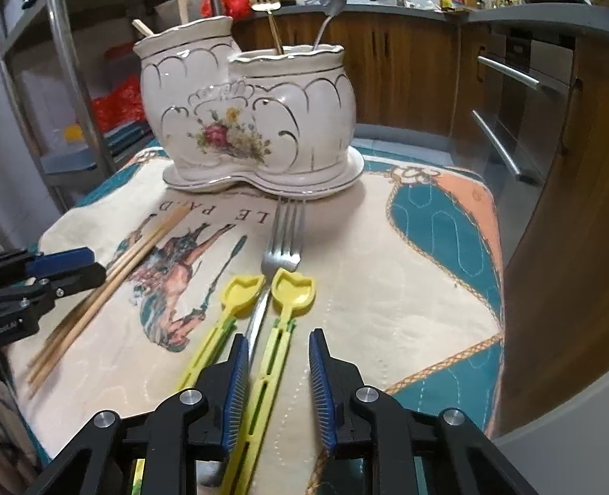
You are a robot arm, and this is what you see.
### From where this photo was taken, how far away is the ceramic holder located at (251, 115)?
173 millimetres

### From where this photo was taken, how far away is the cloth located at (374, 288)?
162 millimetres

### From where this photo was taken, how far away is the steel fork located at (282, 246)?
194 millimetres

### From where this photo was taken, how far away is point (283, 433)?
105 millimetres

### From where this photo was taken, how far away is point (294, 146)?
181 millimetres

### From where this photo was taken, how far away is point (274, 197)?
240 millimetres

